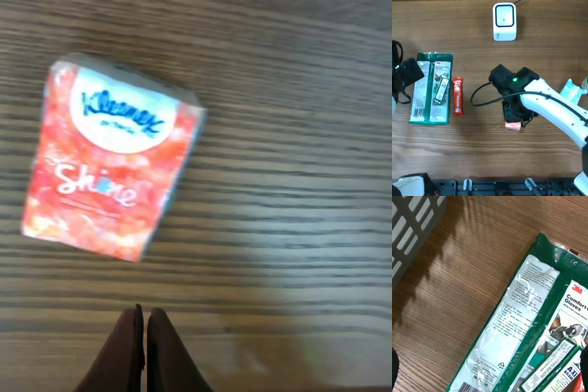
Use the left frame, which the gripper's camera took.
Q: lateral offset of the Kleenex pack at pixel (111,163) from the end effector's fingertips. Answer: left by 1.3 cm
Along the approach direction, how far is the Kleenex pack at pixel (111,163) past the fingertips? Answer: 5.4 cm
